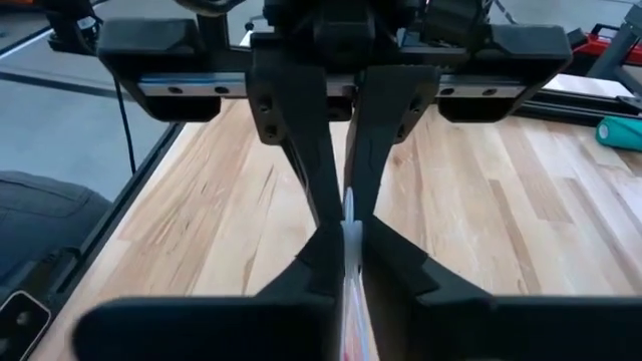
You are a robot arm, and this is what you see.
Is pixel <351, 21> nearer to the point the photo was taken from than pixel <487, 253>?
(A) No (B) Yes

(B)

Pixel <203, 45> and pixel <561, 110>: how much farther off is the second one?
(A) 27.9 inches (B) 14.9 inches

(B)

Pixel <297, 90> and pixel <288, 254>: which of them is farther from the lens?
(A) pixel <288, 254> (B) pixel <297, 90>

(A)

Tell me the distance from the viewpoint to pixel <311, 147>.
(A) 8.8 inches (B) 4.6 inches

(B)

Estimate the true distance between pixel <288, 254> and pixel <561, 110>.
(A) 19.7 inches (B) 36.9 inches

(A)

